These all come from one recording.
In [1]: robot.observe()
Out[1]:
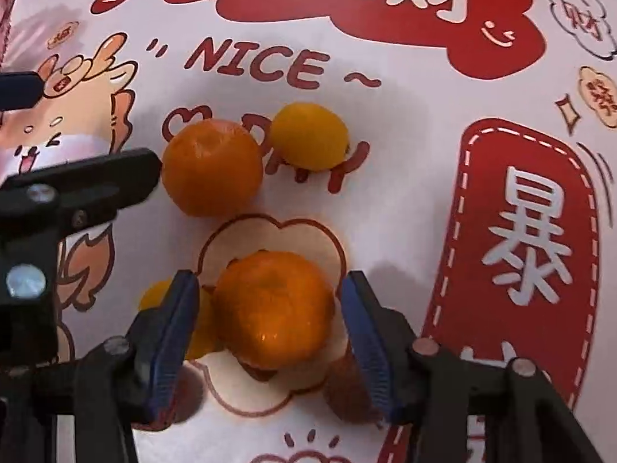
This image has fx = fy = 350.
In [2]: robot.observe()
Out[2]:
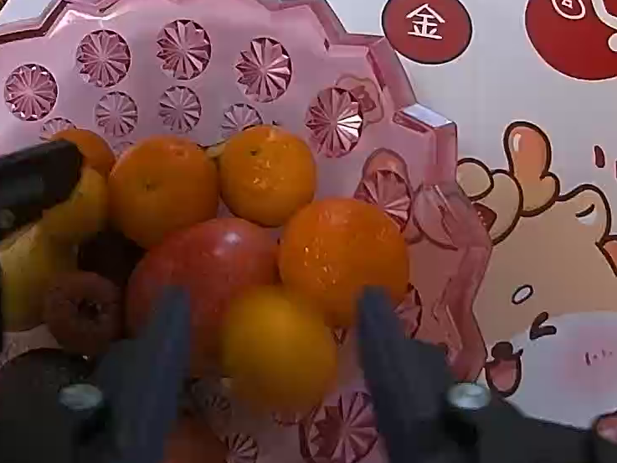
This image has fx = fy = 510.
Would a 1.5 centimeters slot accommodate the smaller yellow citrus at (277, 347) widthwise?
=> No
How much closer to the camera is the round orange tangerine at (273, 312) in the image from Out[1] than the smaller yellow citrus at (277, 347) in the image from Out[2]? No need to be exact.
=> 3 centimeters
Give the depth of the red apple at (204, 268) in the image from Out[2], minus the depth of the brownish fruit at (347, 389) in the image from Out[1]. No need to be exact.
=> 6 centimeters
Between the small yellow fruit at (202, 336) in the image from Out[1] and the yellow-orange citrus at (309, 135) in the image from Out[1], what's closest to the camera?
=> The small yellow fruit
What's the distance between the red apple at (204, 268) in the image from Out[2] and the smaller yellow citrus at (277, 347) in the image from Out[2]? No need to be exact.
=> ~4 centimeters
